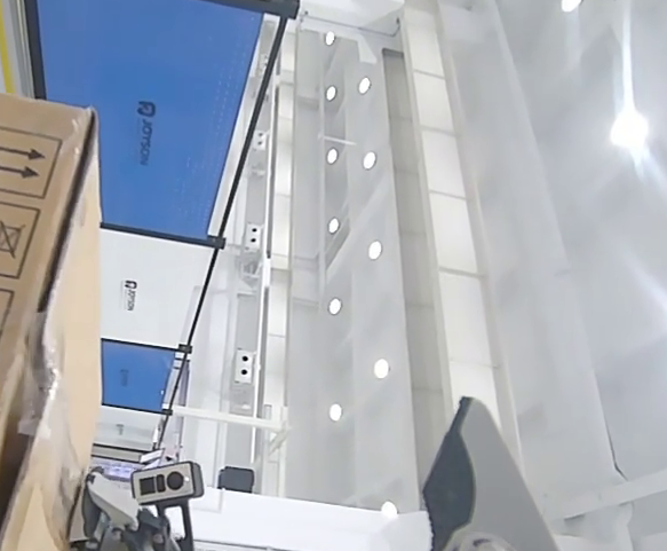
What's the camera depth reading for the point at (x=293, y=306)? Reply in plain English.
7.9 metres or so.
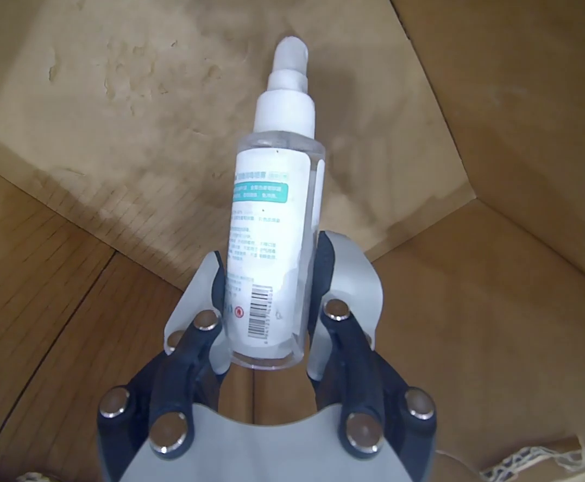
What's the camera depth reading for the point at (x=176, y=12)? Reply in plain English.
0.1 metres or so.
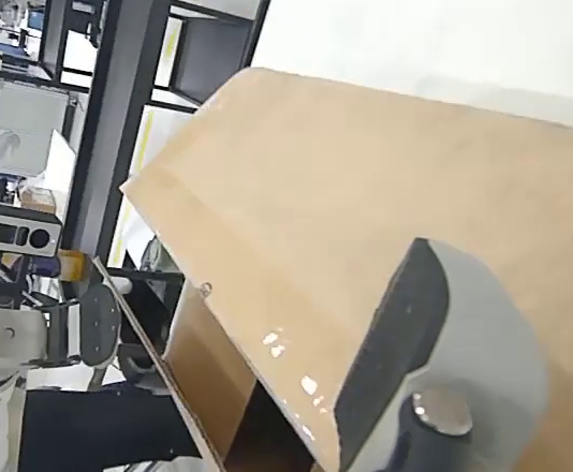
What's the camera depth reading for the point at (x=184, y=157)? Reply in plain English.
0.4 metres or so.
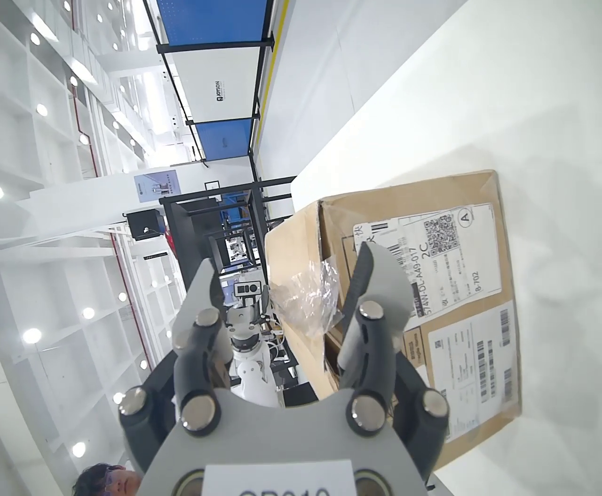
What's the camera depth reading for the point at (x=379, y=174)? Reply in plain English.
0.3 metres or so.
